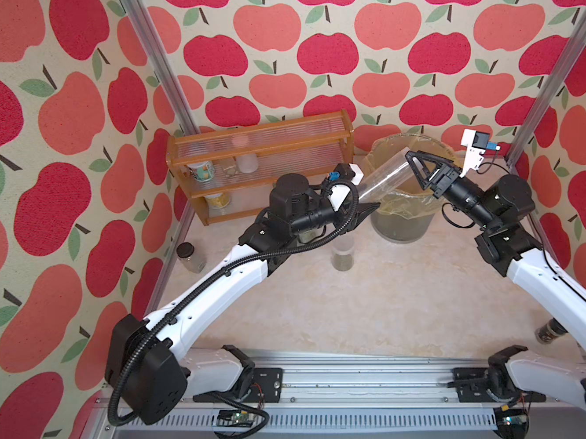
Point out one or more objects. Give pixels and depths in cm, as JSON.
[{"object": "small glass jar on shelf", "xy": [231, 173], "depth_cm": 96.5}, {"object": "white bottle on shelf", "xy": [248, 163], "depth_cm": 96.9}, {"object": "small black lid spice jar", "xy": [196, 263], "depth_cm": 91.0}, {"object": "yellow container lower shelf", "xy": [217, 201], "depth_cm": 103.8}]
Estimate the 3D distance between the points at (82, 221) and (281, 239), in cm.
45.7
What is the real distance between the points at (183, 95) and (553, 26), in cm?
113.4
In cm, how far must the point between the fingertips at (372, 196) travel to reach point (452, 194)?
16.5
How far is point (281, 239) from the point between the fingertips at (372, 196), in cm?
23.0
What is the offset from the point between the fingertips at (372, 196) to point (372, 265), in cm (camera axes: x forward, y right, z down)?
25.9, 2.6, 21.1
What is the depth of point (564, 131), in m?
0.99
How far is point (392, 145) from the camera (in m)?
0.92
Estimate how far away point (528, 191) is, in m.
0.53
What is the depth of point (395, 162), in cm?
65.4
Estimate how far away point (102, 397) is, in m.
0.75
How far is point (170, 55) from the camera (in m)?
0.95
